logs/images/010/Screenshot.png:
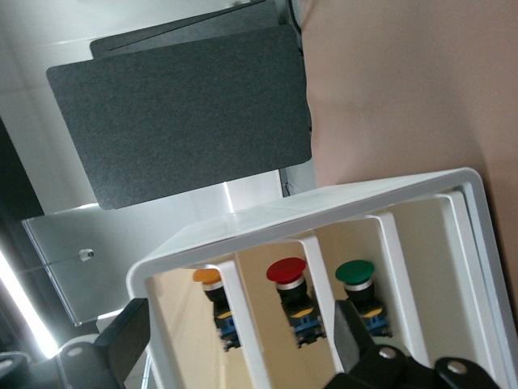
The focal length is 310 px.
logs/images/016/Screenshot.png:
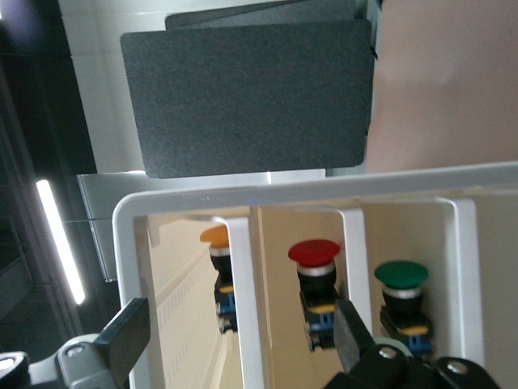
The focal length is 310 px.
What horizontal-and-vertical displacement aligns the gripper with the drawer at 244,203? 0.0 centimetres to the right, then 5.7 centimetres up
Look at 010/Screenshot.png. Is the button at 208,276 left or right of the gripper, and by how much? 3.7 centimetres to the left
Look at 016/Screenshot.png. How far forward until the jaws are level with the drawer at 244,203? 1.9 centimetres
